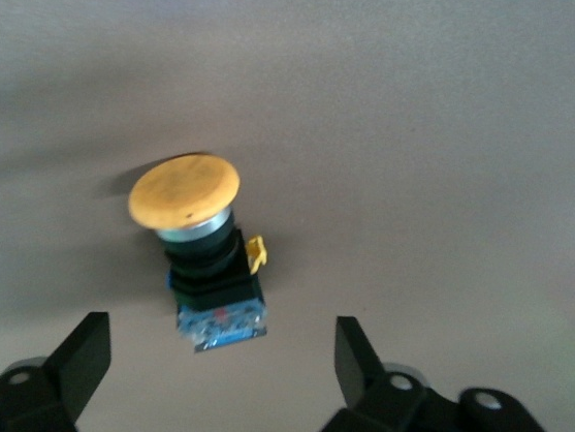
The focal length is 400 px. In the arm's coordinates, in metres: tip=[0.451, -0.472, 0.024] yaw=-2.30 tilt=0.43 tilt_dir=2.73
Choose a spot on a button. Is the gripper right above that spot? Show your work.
Button: at (204, 255)
Where the gripper would land: (222, 335)
Gap right in the picture ≈ -0.005 m
Gap up in the picture ≈ 0.043 m
Picture right, in the arm's axes = (cos(yaw), sin(yaw)) = (cos(-2.30), sin(-2.30)) = (-0.666, -0.746)
Picture up, in the arm's axes = (-sin(yaw), cos(yaw)) = (0.746, -0.666)
Move = gap right * picture right + gap up * picture up = -0.005 * (-0.666, -0.746) + 0.043 * (0.746, -0.666) = (0.035, -0.025) m
New position = tip + move = (0.451, -0.472) + (0.035, -0.025) = (0.486, -0.497) m
Distance to move = sqrt(0.035^2 + (-0.025)^2) = 0.043 m
Lined up (within 0.02 m)? 0.043 >= 0.02, so no
